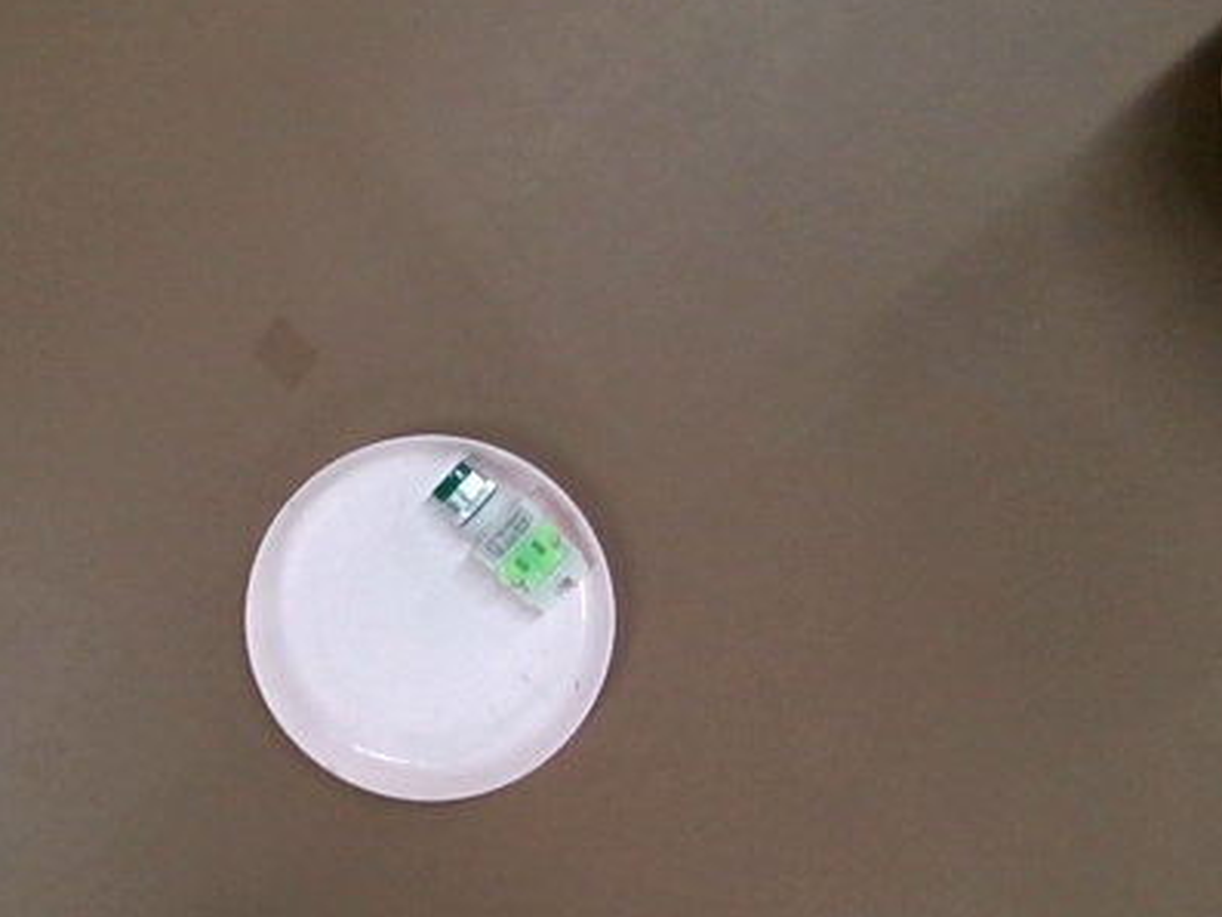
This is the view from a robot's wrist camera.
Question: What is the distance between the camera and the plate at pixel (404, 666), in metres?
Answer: Roughly 0.612 metres from the viewpoint.

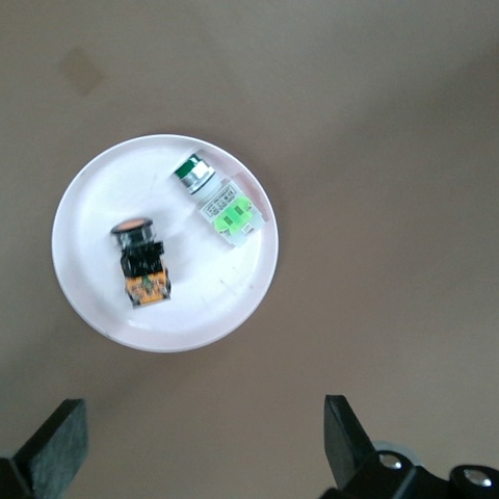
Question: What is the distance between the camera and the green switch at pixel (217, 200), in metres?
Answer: Roughly 0.317 metres from the viewpoint.

